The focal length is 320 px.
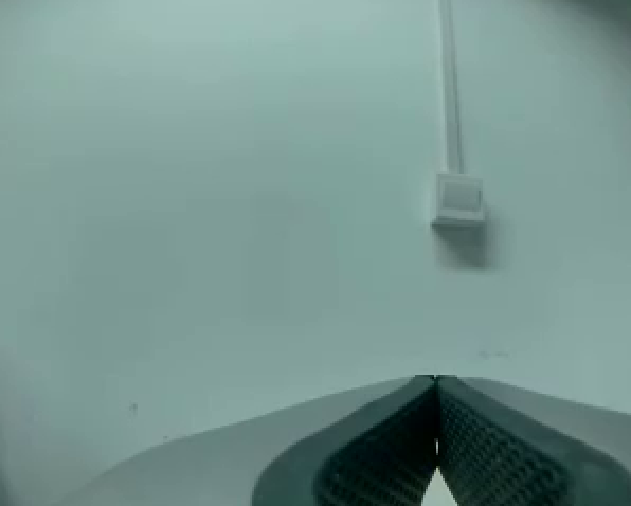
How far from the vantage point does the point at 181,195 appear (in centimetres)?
57.5

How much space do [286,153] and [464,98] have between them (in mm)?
382

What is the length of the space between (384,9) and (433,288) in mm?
653

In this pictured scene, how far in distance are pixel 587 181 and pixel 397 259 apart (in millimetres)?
474

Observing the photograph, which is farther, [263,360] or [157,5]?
[157,5]

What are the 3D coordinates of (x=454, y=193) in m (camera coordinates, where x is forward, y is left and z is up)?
(0.486, -0.225, 0.098)

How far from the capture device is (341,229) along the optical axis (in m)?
0.538

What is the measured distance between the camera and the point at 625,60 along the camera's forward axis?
0.560m

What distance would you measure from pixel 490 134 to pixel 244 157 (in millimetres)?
479

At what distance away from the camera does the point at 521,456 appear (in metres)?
0.059

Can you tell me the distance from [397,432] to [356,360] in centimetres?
42.9

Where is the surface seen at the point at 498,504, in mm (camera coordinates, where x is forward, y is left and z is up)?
(67, -44, -73)

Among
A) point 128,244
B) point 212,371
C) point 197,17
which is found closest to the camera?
point 212,371

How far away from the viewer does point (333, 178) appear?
555mm

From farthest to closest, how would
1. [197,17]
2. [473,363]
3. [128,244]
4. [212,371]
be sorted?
[197,17]
[128,244]
[212,371]
[473,363]

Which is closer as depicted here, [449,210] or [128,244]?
[449,210]

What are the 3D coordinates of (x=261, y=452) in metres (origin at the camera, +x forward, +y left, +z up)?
(0.481, 0.098, -0.306)

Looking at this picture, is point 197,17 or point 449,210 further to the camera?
point 197,17

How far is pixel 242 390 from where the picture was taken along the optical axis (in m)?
0.508

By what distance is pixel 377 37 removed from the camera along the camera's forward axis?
60.9 cm

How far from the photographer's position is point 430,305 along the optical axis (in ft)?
1.645

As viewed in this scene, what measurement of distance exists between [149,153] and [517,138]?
2.400ft

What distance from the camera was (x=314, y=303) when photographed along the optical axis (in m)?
0.521
